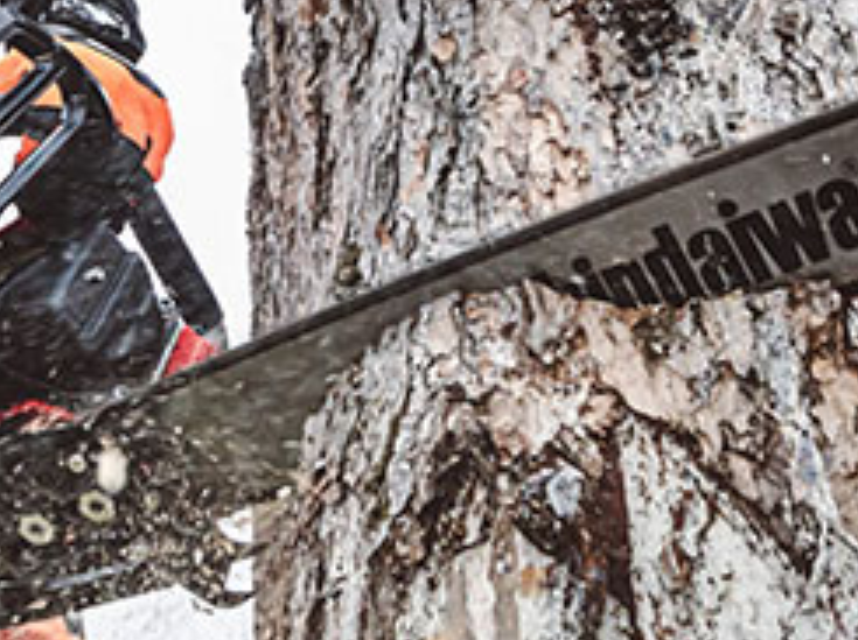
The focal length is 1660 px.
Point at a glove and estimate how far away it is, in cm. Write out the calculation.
Pixel: (96, 155)
Endpoints: (82, 229), (106, 50)
Size in the image = √((106 − 82)² + (229 − 50)²) = 181 px
Actual size ≈ 10.3 cm
Depth = focal length × actual size ÷ size in the image = 1660 × 10.3 ÷ 181 = 94.5 cm
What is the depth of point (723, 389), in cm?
52.1
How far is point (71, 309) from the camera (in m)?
0.881
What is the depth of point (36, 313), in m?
0.874
